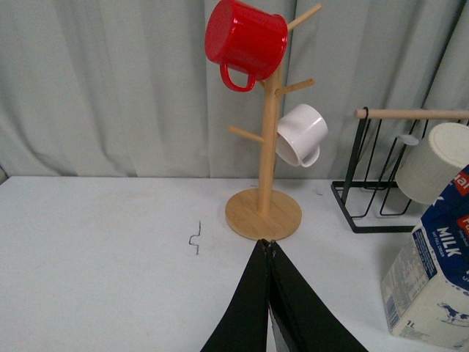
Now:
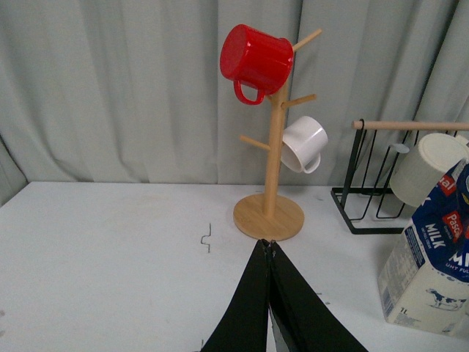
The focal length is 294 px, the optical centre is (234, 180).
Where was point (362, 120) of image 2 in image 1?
[366, 108]
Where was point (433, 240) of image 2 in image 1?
[446, 246]
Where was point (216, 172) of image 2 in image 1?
[208, 165]
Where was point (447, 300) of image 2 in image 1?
[462, 316]
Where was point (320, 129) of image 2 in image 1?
[319, 118]
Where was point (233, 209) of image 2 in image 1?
[225, 205]
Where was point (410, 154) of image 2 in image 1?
[419, 146]
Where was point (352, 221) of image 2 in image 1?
[353, 218]
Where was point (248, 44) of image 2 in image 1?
[235, 20]
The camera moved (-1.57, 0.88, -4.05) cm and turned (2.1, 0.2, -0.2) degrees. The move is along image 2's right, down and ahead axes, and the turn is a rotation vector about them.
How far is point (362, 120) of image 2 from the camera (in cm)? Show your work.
In image 1: (366, 108)
Lens distortion: small
With the camera's turn undone = (366, 108) rotated by (-2.1, -0.2, 0.2) degrees = (364, 120)
Parallax in x = 364 - 362 = 2 px, too small to triangulate
Estimated depth ~ 45.7 cm
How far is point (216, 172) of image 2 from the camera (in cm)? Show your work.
In image 1: (208, 165)
Lens distortion: small
With the camera's turn undone = (208, 165) rotated by (-2.1, -0.2, 0.2) degrees = (207, 176)
Parallax in x = 207 - 216 = -9 px, too small to triangulate
Estimated depth ~ 59.4 cm
